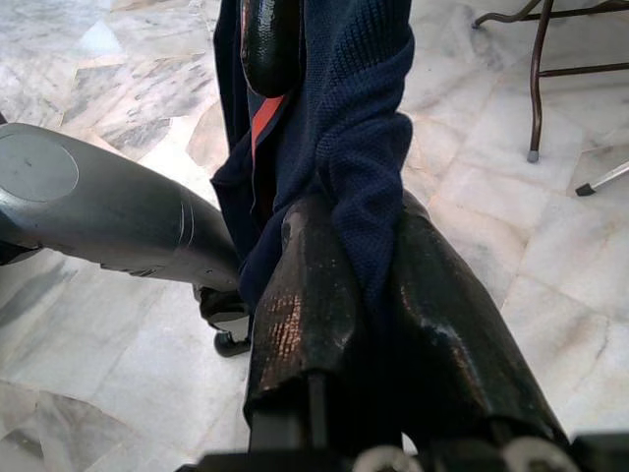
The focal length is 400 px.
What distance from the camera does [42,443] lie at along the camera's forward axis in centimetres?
79.4

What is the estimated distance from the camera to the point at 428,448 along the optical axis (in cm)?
7.0

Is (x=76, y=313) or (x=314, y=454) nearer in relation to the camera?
(x=314, y=454)

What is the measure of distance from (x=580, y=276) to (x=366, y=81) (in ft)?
3.02

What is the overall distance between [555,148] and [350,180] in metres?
1.04

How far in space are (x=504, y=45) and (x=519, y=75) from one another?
0.13 m

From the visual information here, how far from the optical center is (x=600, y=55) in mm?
1035

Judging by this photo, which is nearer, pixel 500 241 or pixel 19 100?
pixel 500 241

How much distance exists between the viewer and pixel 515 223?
865 mm

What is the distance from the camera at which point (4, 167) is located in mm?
236

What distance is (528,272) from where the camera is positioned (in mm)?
822

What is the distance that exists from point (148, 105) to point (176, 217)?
1.03 m

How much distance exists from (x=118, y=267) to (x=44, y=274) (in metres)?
0.85

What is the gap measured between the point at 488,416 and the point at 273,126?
0.10 metres

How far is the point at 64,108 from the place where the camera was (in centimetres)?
124.3

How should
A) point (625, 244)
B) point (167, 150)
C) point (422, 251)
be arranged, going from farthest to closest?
1. point (167, 150)
2. point (625, 244)
3. point (422, 251)

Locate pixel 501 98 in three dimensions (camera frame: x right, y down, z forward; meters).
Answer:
(0.472, -0.342, 1.002)

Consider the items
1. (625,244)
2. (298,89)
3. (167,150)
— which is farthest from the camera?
(167,150)

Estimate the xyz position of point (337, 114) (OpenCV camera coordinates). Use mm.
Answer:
(4, -21, 69)

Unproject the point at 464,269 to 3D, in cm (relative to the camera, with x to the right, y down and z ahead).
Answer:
(2.3, 0.6, 6.1)

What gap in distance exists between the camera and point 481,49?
110.0cm

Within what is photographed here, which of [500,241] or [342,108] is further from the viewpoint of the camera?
[500,241]

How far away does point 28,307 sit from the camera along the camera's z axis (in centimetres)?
95.0
